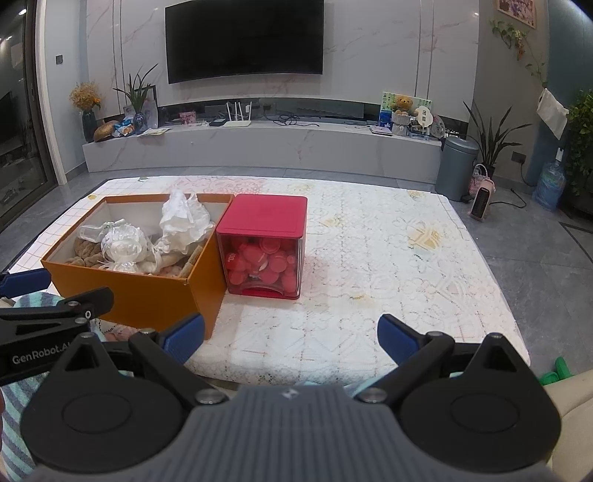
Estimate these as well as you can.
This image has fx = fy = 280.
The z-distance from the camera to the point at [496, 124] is 62.7 inches.
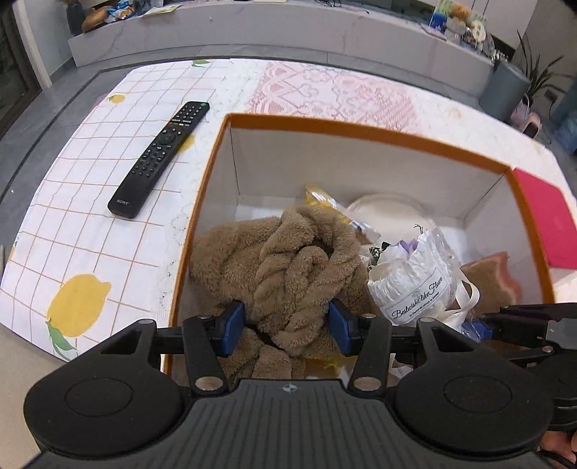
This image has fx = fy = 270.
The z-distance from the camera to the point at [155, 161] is 11.9 inches.
